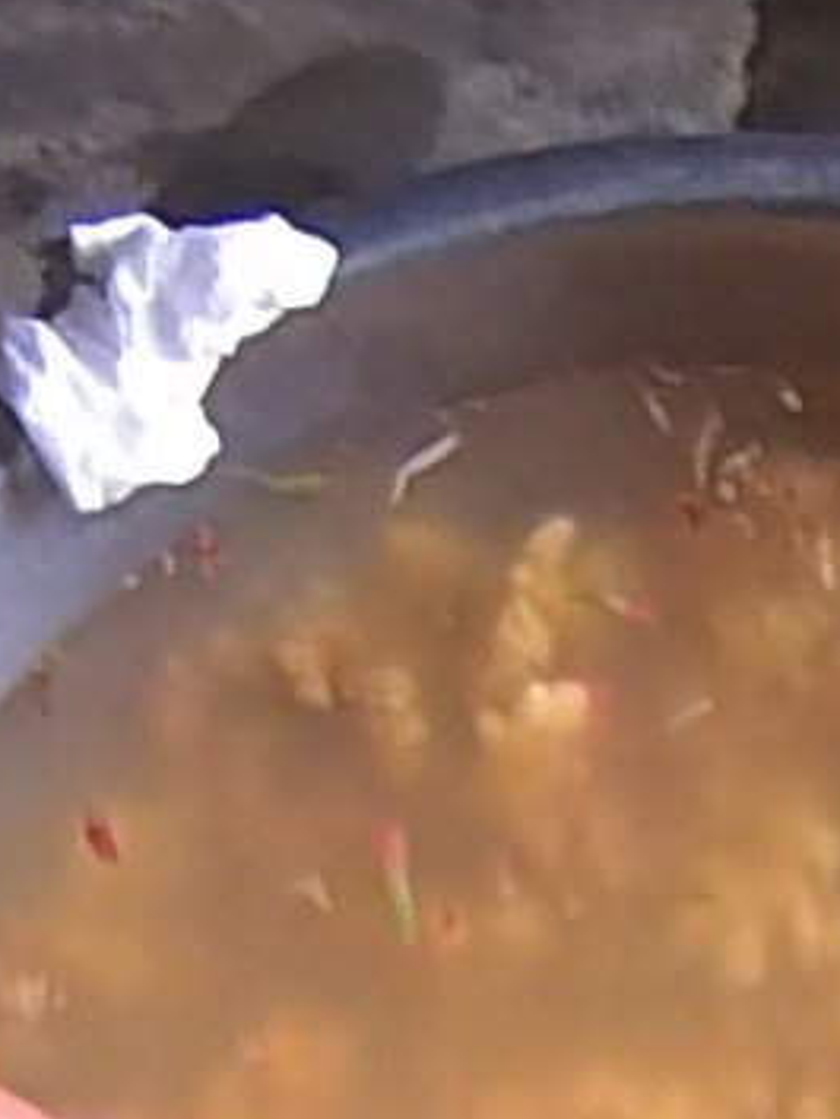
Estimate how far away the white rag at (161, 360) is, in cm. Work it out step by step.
Edge pixels: (278, 215), (78, 512)
True size ≈ 11.4 cm
Size in the image = √((278 - 78)² + (512 - 215)²) = 358 px
Focal length ≈ 2070 px
Depth = focal length × true size / size in the image = 2070 × 11.4 / 358 = 65.9 cm
